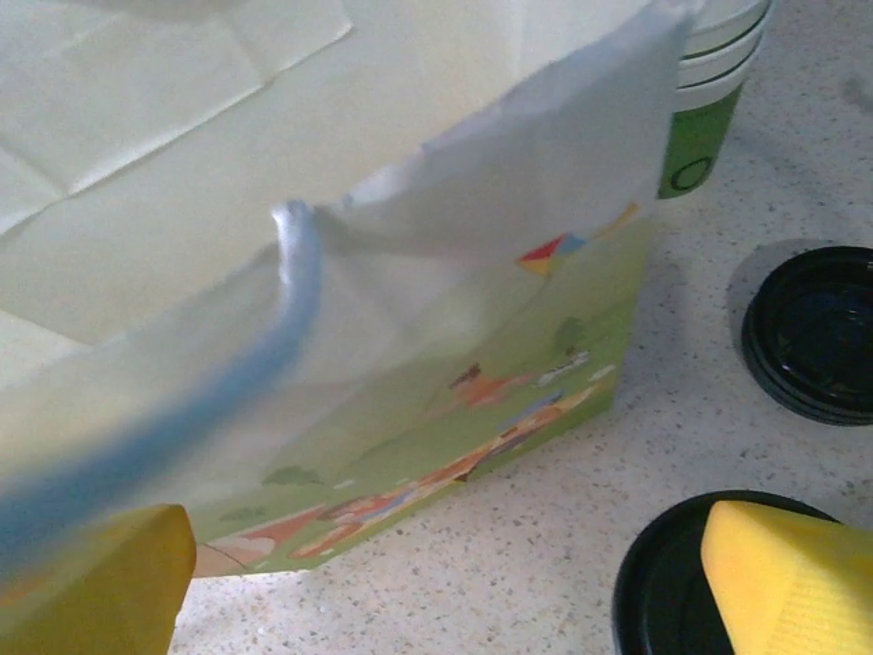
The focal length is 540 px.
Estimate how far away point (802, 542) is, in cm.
7.3
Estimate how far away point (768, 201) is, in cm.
34.9
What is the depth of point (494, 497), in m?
0.313
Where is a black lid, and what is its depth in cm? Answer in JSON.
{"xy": [808, 326], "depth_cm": 27.7}
